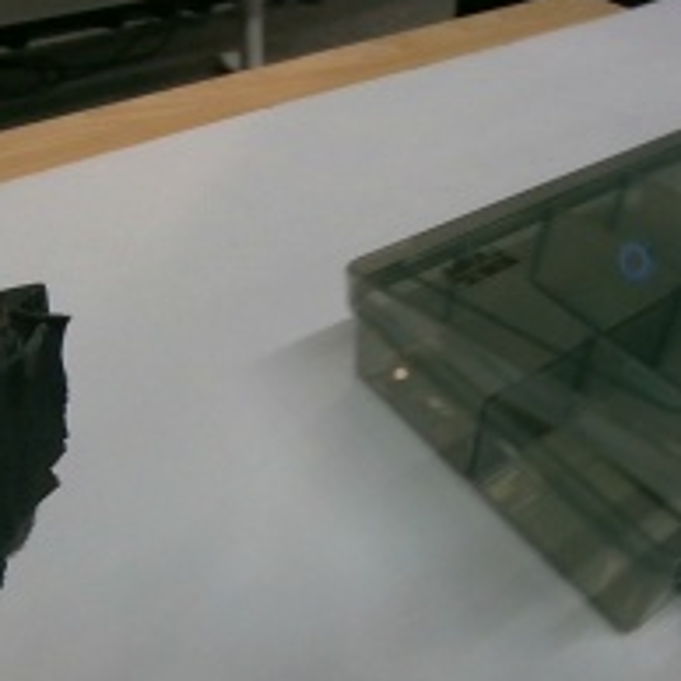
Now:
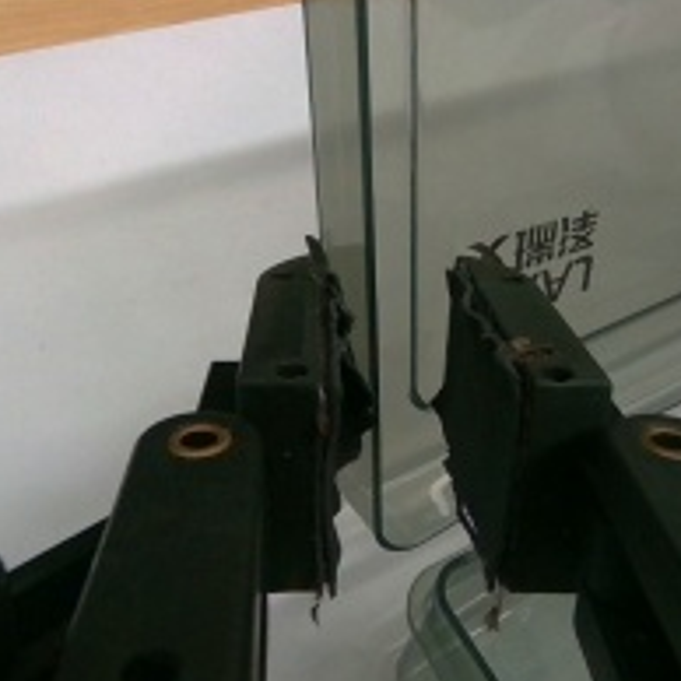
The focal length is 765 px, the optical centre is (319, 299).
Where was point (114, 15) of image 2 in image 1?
[152, 131]
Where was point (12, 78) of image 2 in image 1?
[109, 165]
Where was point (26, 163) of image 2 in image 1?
[129, 203]
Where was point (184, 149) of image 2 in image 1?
[214, 187]
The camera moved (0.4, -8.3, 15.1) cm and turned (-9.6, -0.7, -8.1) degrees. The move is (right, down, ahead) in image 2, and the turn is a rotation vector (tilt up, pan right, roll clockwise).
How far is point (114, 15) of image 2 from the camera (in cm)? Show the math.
In image 1: (152, 131)
Lens distortion: small
With the camera's turn undone = (152, 131) rotated by (9.6, 0.7, 8.1) degrees = (189, -32)
Parallax in x = 189 − 114 = 75 px
Pixels from centre = 189 − 319 = -130 px
Depth = (focal length × move right − pixels from centre × move ahead) ÷ parallax = (765 × 0.4 − (-130) × 15.1) ÷ 75 = (306 − (-1963)) ÷ 75 = 2269 ÷ 75 = 30.3 cm
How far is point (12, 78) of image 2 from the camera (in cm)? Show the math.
In image 1: (109, 165)
Lens distortion: small
With the camera's turn undone = (109, 165) rotated by (9.6, 0.7, 8.1) degrees = (140, -1)
Parallax in x = 140 − 12 = 128 px
Pixels from centre = 140 − 319 = -179 px
Depth = (focal length × move right − pixels from centre × move ahead) ÷ parallax = (765 × 0.4 − (-179) × 15.1) ÷ 128 = (306 − (-2702.9)) ÷ 128 = 3008.9 ÷ 128 = 23.5 cm
